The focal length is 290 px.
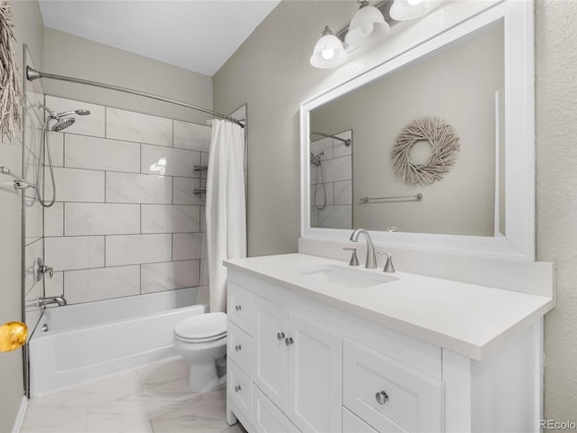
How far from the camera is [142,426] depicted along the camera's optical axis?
4.95 ft

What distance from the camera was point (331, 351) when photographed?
3.06ft

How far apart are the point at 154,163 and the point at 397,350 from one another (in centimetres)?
268

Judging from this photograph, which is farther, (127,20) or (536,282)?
(127,20)

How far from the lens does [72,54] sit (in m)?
2.34

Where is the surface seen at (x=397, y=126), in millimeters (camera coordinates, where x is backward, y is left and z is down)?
(-1332, -497, -412)

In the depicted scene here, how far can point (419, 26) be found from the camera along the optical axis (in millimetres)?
1218

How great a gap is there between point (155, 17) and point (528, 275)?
271 cm

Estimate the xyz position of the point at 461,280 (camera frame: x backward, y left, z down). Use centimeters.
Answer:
(-108, -63, 23)

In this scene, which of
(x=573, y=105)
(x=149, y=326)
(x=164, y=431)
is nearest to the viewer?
(x=573, y=105)

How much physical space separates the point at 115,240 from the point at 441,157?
8.55 ft

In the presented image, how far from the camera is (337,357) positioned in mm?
907

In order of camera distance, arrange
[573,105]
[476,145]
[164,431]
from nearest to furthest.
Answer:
[573,105] → [476,145] → [164,431]

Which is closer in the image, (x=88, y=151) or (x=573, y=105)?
(x=573, y=105)

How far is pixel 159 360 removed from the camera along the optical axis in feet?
7.11

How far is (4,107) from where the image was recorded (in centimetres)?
84

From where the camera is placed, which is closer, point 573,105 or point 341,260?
point 573,105

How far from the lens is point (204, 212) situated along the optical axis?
3013mm

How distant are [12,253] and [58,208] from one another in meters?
1.04

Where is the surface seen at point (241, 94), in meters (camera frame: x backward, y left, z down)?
(-2.52, 0.42, -1.08)

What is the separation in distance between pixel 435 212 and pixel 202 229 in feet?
7.62

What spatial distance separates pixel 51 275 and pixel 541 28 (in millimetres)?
3172

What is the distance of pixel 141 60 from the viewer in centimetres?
266
